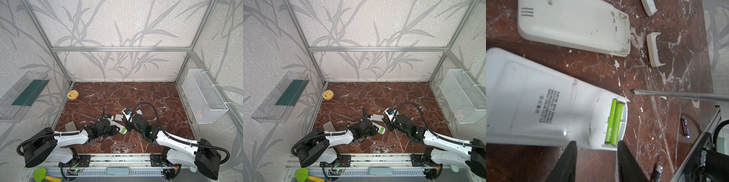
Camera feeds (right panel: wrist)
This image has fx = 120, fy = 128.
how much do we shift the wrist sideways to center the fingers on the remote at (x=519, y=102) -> 2.1 inches to the left
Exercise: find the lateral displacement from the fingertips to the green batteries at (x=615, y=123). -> 0.9 inches to the right
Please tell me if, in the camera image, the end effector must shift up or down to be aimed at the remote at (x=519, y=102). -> up
